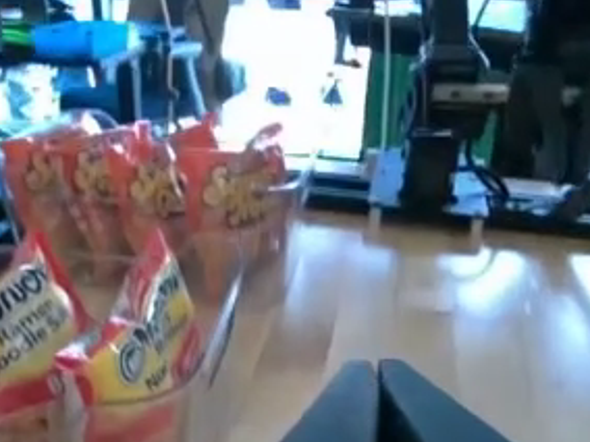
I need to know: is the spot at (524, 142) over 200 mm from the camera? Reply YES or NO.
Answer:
YES
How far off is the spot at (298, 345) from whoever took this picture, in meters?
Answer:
0.502
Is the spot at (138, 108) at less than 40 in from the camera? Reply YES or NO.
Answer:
NO
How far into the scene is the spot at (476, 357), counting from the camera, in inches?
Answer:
19.4
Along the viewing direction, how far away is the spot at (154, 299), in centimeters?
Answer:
34.5
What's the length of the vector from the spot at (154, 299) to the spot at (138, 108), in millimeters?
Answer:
2025
